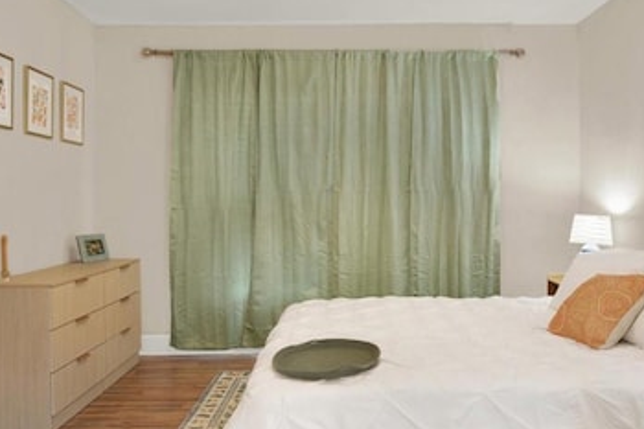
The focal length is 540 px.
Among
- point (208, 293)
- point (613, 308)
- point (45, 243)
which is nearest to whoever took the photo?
point (613, 308)

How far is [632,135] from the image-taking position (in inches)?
129

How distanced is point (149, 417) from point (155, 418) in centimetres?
4

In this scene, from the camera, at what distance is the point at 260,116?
4.01 m

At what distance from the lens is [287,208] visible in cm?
403

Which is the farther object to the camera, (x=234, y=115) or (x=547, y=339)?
(x=234, y=115)

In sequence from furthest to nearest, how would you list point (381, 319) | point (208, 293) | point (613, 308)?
point (208, 293), point (381, 319), point (613, 308)

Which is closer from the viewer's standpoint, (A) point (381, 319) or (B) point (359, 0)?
(A) point (381, 319)

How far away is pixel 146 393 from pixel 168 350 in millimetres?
793

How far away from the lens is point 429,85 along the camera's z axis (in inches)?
156

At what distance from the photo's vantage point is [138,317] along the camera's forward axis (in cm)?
398

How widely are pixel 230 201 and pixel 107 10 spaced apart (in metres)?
1.59

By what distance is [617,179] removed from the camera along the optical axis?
3463mm

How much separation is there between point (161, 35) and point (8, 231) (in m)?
1.87

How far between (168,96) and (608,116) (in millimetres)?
3162

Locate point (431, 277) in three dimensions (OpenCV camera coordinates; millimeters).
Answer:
(821, 465, 4002)

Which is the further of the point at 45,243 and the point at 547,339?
the point at 45,243

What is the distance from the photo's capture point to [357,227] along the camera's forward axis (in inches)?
158

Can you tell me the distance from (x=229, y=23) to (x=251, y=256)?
1757 mm

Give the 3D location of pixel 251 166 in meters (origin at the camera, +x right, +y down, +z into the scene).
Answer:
(-0.53, -0.36, 4.05)

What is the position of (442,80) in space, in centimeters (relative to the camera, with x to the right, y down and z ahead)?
(91, -101, 398)

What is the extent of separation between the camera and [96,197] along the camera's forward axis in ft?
13.6

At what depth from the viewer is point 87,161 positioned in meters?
4.06
